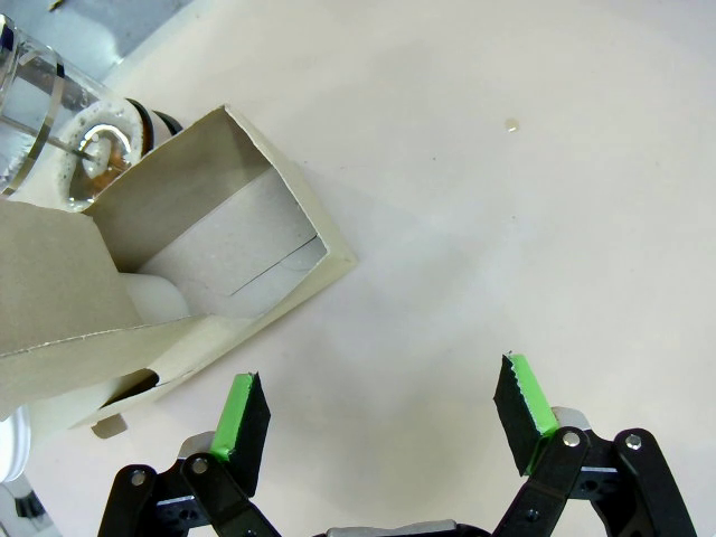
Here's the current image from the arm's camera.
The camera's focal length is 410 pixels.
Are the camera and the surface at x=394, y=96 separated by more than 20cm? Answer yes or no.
yes

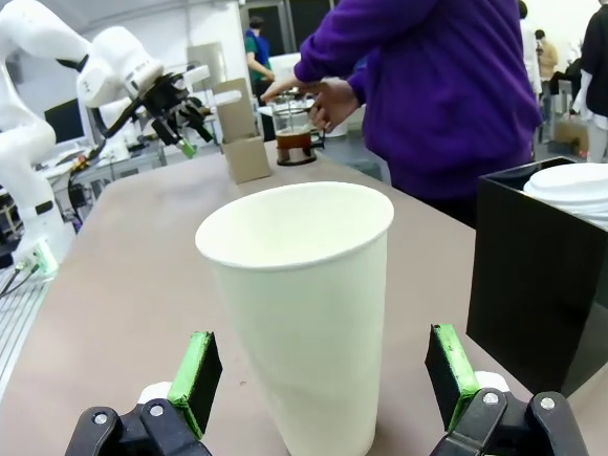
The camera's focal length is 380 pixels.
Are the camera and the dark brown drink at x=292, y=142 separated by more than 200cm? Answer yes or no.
no

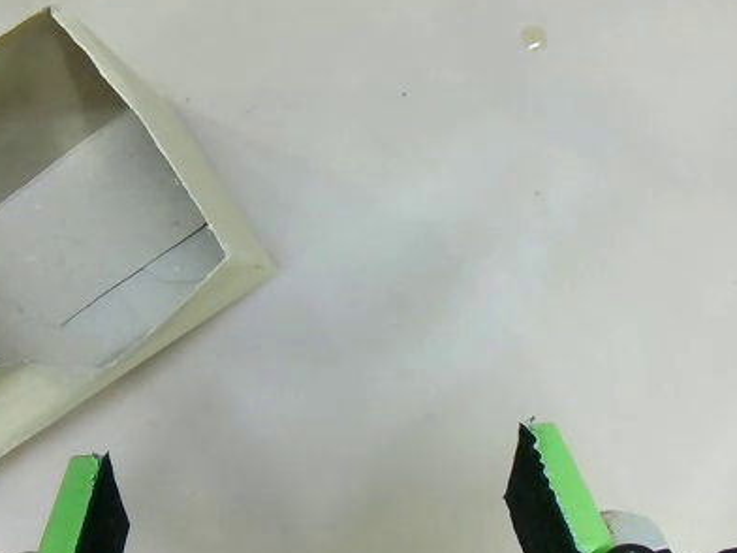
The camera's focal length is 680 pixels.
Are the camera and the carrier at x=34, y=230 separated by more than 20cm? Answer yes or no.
yes

